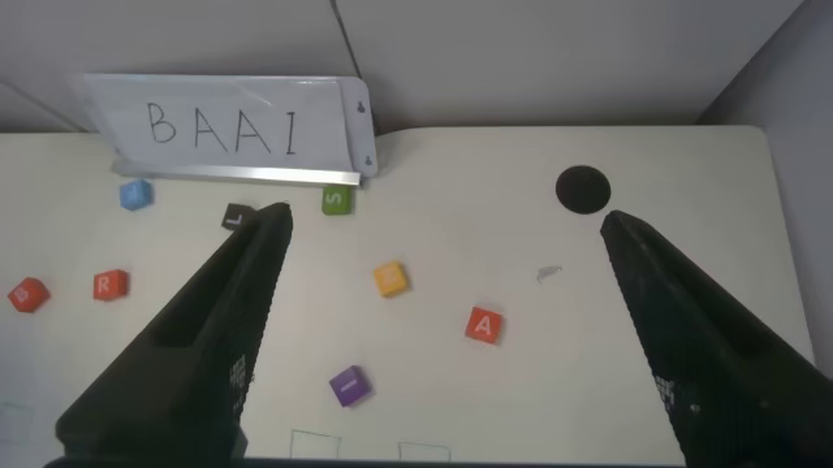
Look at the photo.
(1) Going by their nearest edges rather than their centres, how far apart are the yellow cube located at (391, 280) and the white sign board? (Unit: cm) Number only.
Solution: 10.8
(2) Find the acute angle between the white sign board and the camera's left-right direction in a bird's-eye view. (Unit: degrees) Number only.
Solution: 6
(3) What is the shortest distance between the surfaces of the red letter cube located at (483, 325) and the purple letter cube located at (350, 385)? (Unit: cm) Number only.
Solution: 11.1
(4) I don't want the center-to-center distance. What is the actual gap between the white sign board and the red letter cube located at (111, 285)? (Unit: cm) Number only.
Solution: 12.3
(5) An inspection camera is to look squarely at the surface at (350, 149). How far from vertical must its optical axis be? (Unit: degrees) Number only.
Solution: 64
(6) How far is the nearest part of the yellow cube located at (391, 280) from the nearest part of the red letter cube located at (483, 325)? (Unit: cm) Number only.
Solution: 7.2
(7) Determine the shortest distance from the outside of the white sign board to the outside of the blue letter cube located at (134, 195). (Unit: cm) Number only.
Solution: 1.1
